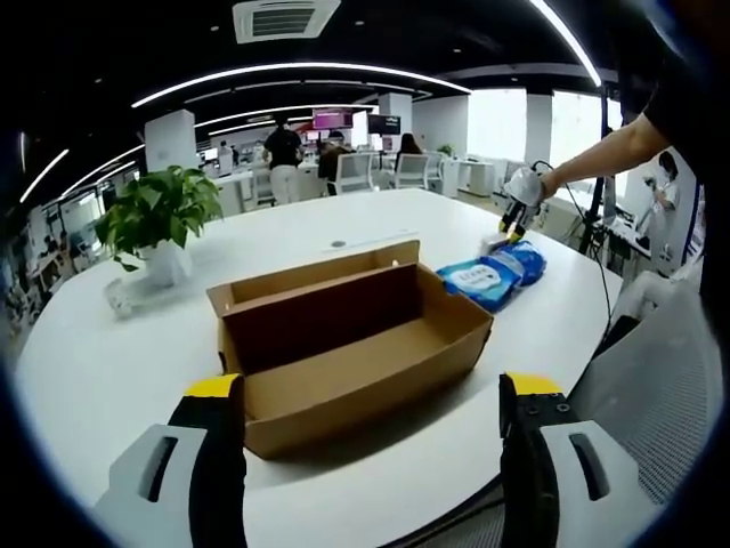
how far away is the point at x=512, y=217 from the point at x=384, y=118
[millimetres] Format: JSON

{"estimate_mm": 3806}

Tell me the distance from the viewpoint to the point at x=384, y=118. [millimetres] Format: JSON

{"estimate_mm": 3434}

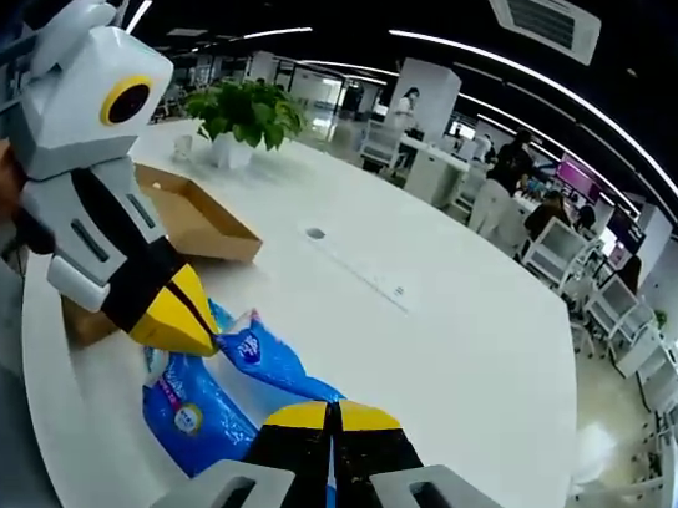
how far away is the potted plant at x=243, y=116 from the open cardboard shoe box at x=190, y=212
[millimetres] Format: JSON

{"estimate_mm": 363}

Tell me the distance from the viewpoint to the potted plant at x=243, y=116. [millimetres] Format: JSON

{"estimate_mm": 638}

